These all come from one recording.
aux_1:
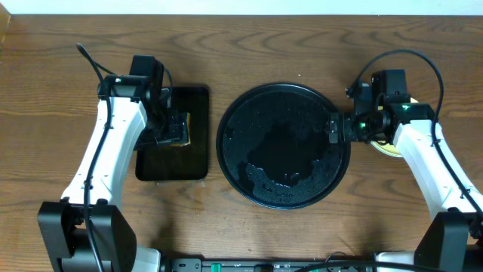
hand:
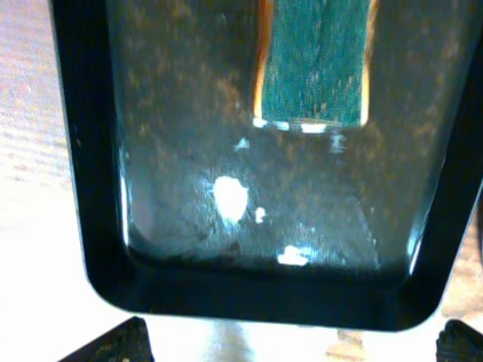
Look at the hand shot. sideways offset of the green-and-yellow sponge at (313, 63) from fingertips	right by 0.8 centimetres
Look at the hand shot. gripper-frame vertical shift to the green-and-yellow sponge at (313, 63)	up by 5.7 centimetres
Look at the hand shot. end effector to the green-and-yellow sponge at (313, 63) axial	9.9 centimetres
